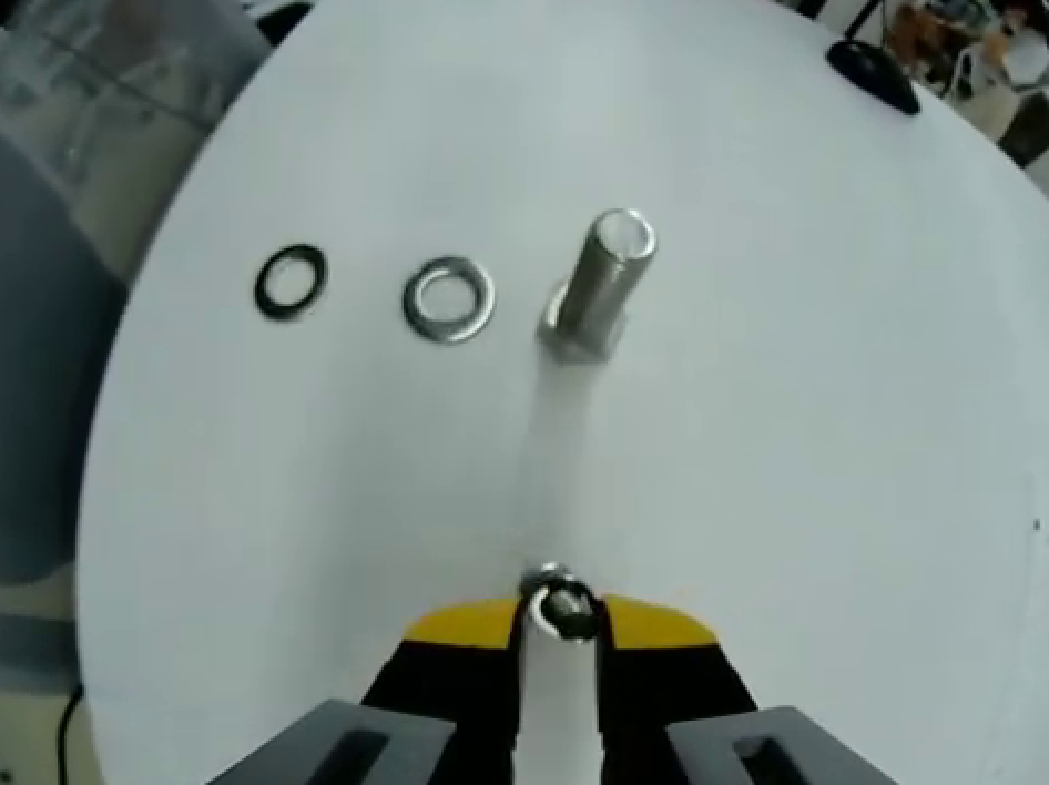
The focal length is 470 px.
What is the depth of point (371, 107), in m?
0.196
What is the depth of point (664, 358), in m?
0.178
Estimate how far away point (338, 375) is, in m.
0.161
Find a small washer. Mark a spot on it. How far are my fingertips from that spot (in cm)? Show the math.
Where the fingertips would meet: at (558, 608), depth ≈ 12.5 cm
Small washer: at (446, 331), depth ≈ 16.9 cm
Ahead = object depth - fingertip depth = 16.9 - 12.5 = 4.4 cm
Right of the fingertips ≈ -4.0 cm
Down from the fingertips ≈ -8.5 cm
Straight-line distance = sqrt(ahead^2 + right^2 + down^2) = sqrt(4.4^2 + (-4.0)^2 + (-8.5)^2) = 10.4 cm
